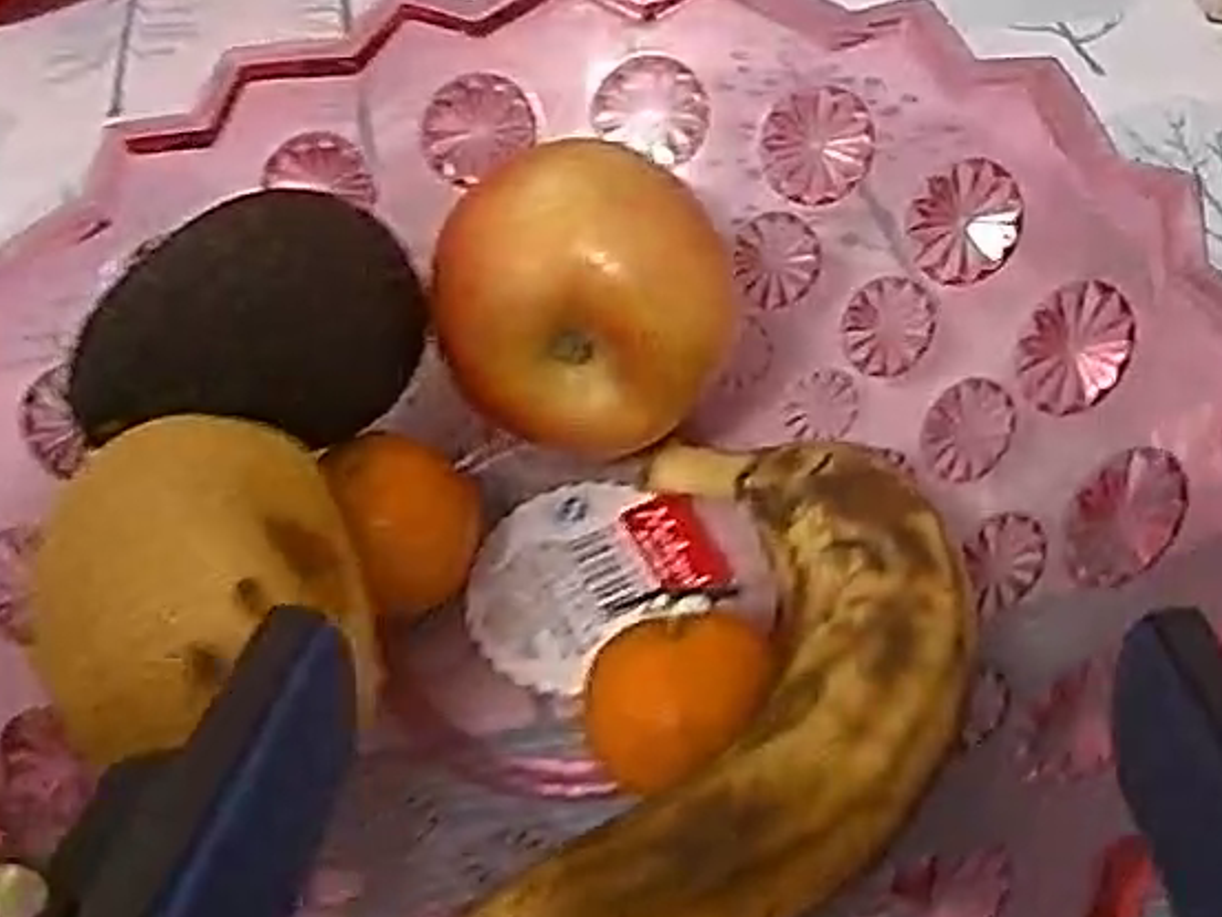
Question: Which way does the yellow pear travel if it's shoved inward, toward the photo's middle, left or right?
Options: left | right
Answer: right

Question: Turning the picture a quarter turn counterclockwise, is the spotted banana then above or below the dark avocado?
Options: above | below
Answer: above

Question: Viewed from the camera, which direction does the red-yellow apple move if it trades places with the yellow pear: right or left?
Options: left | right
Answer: left

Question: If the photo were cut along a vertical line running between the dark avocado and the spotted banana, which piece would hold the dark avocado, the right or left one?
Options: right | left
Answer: left

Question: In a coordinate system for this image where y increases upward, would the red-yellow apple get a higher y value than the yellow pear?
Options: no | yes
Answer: yes

